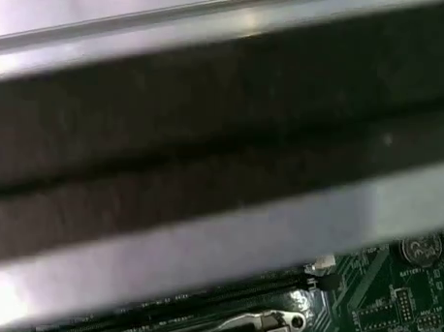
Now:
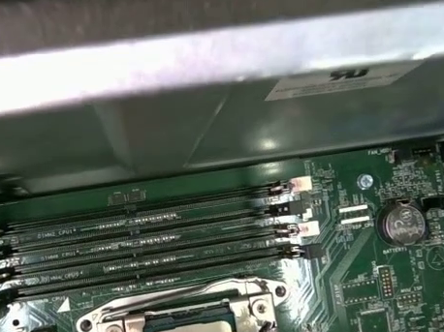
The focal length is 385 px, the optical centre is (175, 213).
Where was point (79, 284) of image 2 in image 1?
[89, 329]
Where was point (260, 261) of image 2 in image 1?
[274, 294]
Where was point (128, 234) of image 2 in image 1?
hidden
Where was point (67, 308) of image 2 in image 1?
out of view
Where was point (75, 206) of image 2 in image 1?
hidden
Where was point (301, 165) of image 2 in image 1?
hidden
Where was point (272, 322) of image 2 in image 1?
out of view
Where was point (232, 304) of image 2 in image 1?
out of view
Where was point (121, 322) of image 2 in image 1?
out of view
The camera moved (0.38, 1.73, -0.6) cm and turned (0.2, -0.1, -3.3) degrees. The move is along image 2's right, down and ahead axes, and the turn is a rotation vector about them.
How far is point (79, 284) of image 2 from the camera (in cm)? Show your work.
In image 1: (89, 329)
Lens distortion: small
Without the rotation = (89, 329) rotated by (-0.2, 0.1, 3.3) degrees = (83, 325)
Disparity in y = 325 - 284 = 41 px
Pixels from centre = 325 - 213 = 112 px
Depth = (focal length * move down - pixels from centre * move ahead) / disparity = (385 * 1.73 - 112 * (-0.6)) / 41 = (666.05 - (-67.2)) / 41 = 733.25 / 41 = 17.9 cm
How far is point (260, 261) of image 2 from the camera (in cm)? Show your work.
In image 1: (274, 294)
Lens distortion: small
Without the rotation = (274, 294) rotated by (-0.2, 0.1, 3.3) degrees = (270, 301)
Disparity in y = 301 - 261 = 40 px
Pixels from centre = 301 - 213 = 88 px
Depth = (focal length * move down - pixels from centre * move ahead) / disparity = (385 * 1.73 - 88 * (-0.6)) / 40 = (666.05 - (-52.8)) / 40 = 718.85 / 40 = 18.0 cm
